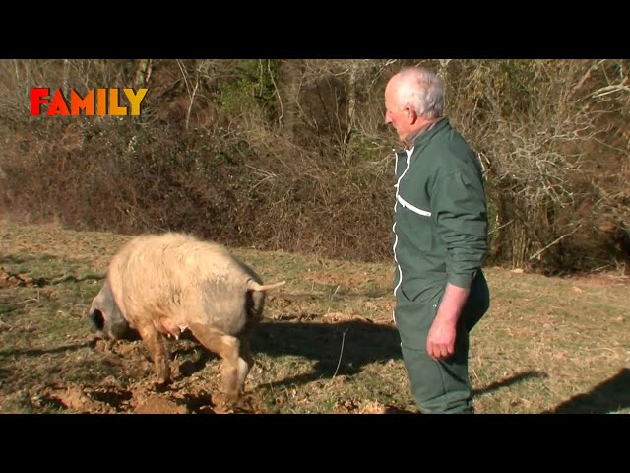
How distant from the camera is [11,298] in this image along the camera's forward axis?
29.1ft

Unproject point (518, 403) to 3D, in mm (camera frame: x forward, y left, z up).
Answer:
(7312, -2062, -1693)

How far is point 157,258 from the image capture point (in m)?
6.93

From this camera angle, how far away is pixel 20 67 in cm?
2197

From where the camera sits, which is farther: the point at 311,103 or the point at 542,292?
the point at 311,103

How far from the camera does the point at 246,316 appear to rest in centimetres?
638

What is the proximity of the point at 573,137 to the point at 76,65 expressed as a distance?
47.5ft

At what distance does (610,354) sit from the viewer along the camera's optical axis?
30.9ft

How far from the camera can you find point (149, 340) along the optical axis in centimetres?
710

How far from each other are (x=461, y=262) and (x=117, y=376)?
4385mm

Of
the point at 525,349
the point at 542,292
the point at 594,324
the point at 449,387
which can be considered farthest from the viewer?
the point at 542,292

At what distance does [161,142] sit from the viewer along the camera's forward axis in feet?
61.8

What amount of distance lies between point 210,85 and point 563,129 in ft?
35.6

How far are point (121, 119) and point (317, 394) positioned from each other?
14.6 m

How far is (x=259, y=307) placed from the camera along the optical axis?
254 inches

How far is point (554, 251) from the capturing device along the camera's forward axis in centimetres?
1905

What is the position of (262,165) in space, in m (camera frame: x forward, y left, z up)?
(19.05, 1.39, 1.89)

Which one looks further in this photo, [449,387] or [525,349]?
[525,349]

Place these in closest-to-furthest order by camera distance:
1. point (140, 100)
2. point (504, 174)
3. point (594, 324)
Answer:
point (594, 324), point (504, 174), point (140, 100)

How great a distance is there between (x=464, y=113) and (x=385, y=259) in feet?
13.4

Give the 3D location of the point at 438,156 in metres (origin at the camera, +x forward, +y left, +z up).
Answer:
(3.86, -0.66, 0.43)

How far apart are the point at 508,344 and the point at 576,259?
439 inches

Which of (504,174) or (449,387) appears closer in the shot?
(449,387)
